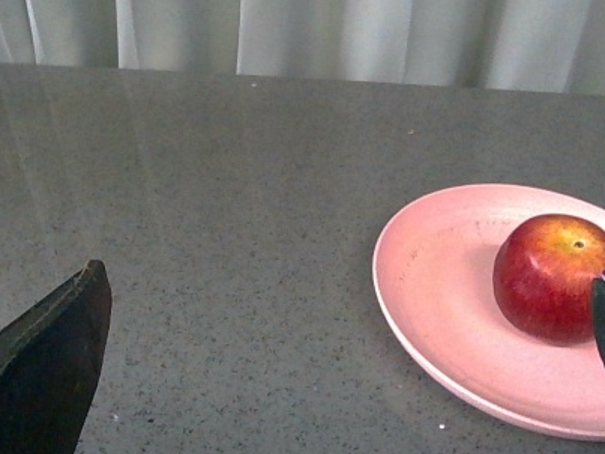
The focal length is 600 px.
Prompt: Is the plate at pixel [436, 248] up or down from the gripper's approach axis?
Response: down

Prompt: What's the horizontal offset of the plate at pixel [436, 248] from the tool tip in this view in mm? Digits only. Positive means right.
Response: +103

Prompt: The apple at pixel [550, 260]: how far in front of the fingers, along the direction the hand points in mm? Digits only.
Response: 205

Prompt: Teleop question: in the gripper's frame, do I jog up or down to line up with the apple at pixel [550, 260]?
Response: down

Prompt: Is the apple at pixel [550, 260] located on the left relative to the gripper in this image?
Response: Nope

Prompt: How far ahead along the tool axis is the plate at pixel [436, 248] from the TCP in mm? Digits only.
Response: 287

